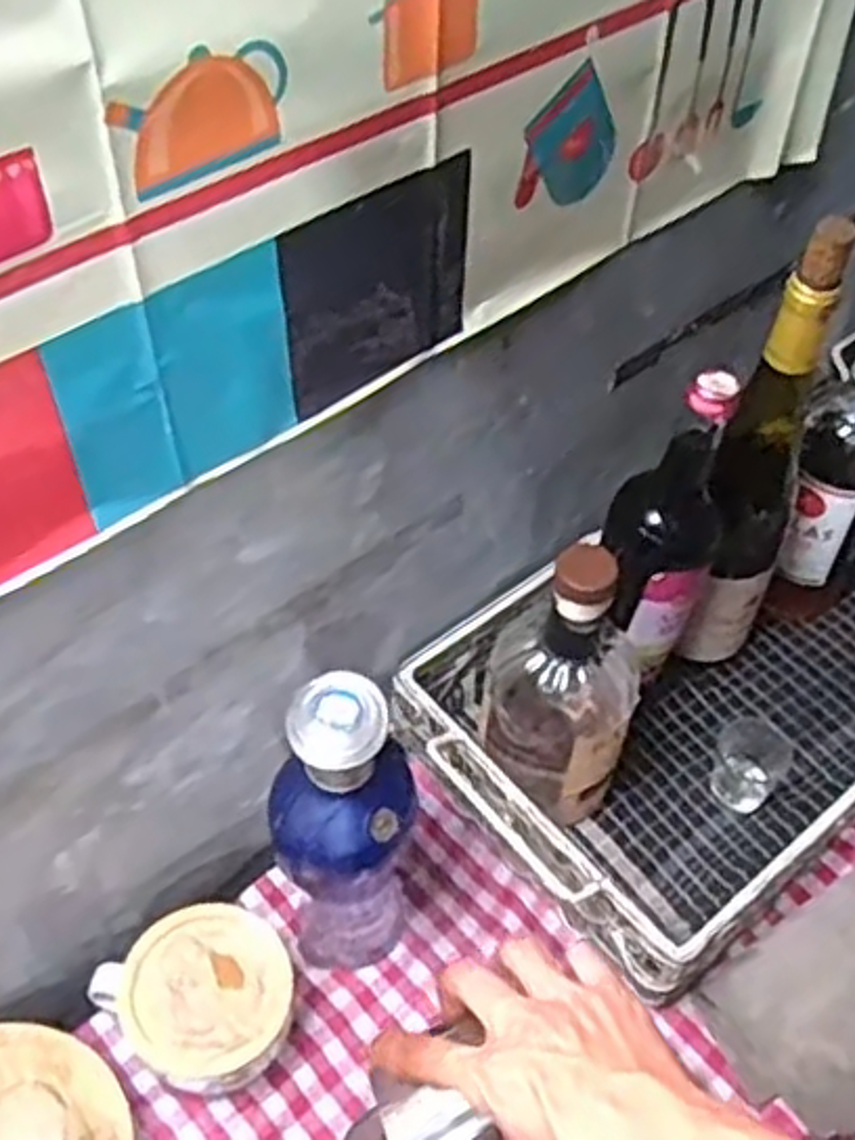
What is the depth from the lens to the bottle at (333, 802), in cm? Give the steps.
Edges: (344, 671), (344, 969)
Physical span parallel to the image plane: about 17.1 cm
Span in pixels = 969 - 671 = 298 px
Focal length: about 1170 px
Depth = focal length * physical span / span in pixels = 1170 * 17.1 / 298 = 67.1 cm
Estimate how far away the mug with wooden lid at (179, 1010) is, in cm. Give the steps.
Edges: (134, 1055), (281, 936)
Physical span parallel to the image plane: about 11.3 cm
Span in pixels = sqrt((281 - 134)^2 + (1055 - 936)^2) = 189 px
Depth = focal length * physical span / span in pixels = 1170 * 11.3 / 189 = 70.0 cm
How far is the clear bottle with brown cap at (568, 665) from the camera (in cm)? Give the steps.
Edges: (606, 547), (527, 795)
Physical span parallel to the image plane: about 16.0 cm
Span in pixels = sqrt((606 - 527)^2 + (795 - 547)^2) = 260 px
Depth = focal length * physical span / span in pixels = 1170 * 16.0 / 260 = 72.0 cm
